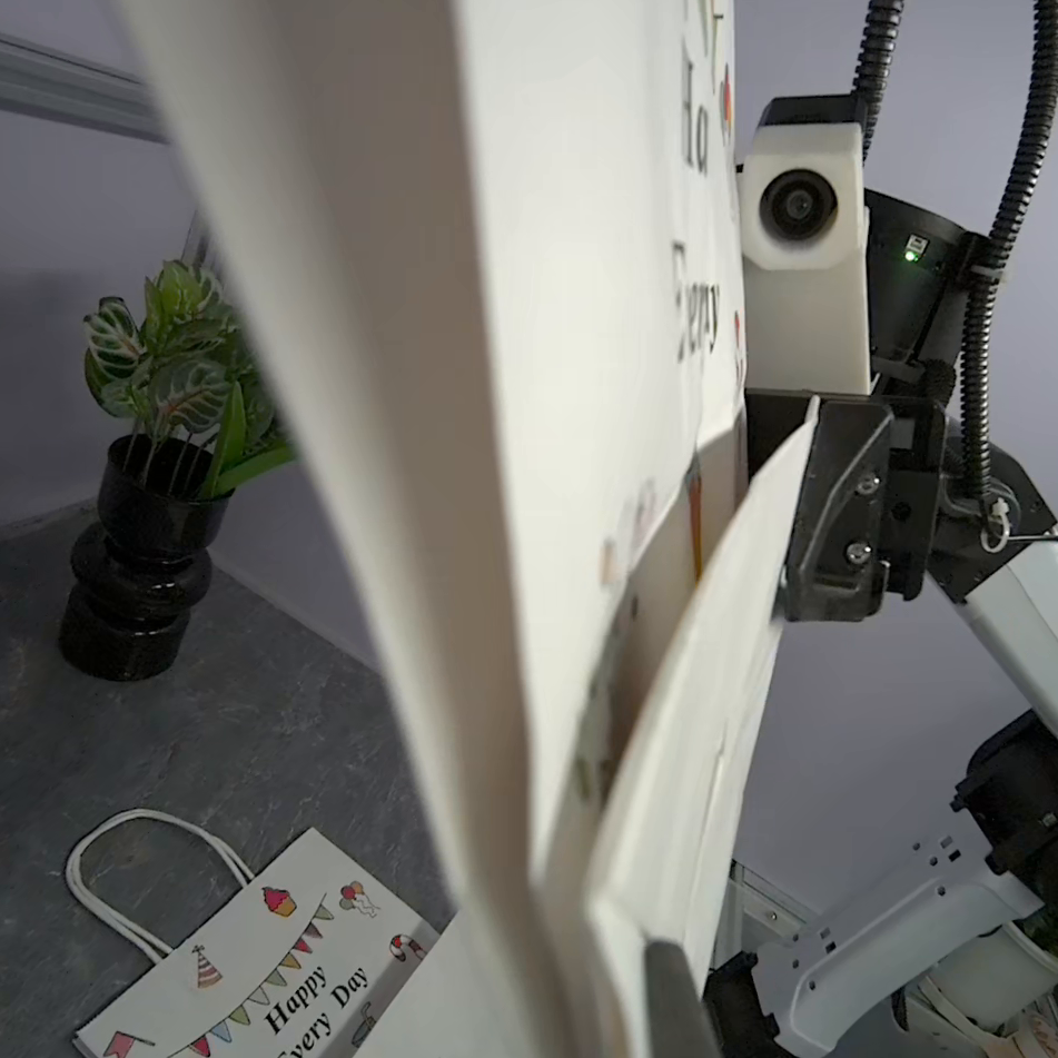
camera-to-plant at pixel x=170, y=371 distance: 57 centimeters
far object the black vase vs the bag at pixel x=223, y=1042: the black vase
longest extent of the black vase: 20 centimeters
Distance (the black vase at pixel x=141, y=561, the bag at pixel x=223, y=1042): 34 centimeters
